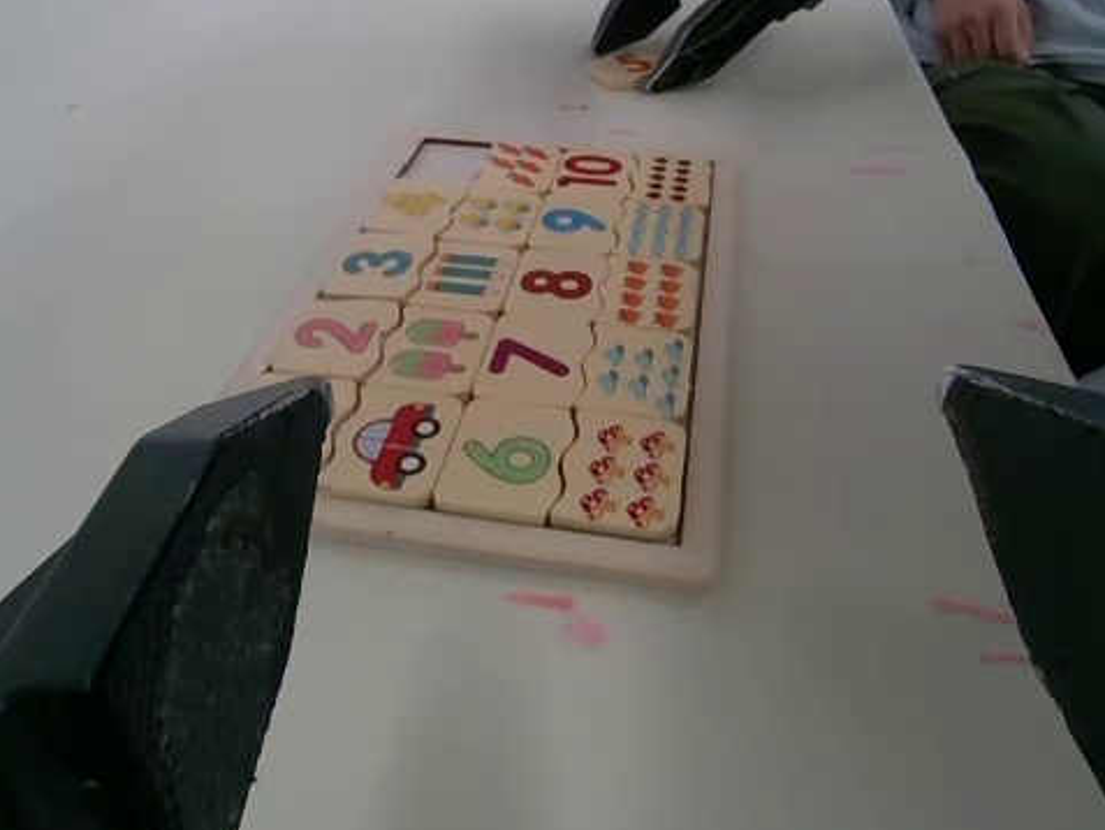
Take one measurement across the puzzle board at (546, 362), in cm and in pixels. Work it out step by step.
True size ≈ 12.5 cm
Opposite edges: (260, 345), (723, 373)
Size in the image = √((723 - 260)² + (373 - 345)²) = 464 px
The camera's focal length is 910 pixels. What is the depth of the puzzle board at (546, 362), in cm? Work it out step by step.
Depth = focal length × true size / size in the image = 910 × 12.5 / 464 = 24.5 cm
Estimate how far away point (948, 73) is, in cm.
76.3
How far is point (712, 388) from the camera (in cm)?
23.8
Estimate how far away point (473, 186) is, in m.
0.321
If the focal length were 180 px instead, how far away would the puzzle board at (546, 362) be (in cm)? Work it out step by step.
Depth = focal length × true size / size in the image = 180 × 12.5 / 464 = 4.8 cm
